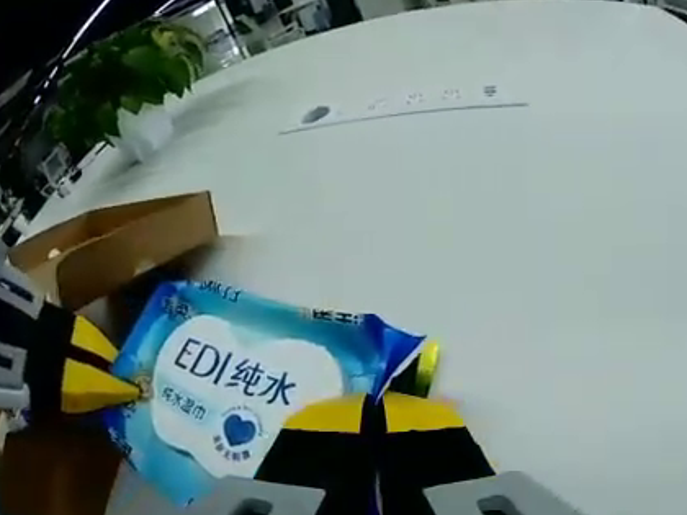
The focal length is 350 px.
Query: Along the viewing direction, how far away is the spot at pixel (241, 371)? In centimeters, please. Just the number.
Result: 14.6
Query: How far does the camera sit from the spot at pixel (401, 92)? In centimeters, please. Just the number.
Result: 36.8
Query: Pick the farther one: the spot at pixel (481, 430) or the spot at pixel (269, 56).
Result: spot at pixel (269, 56)
Query: Can you tell how far the spot at pixel (202, 370) is from the camera? In centimeters, please. Just the number.
Result: 15.3
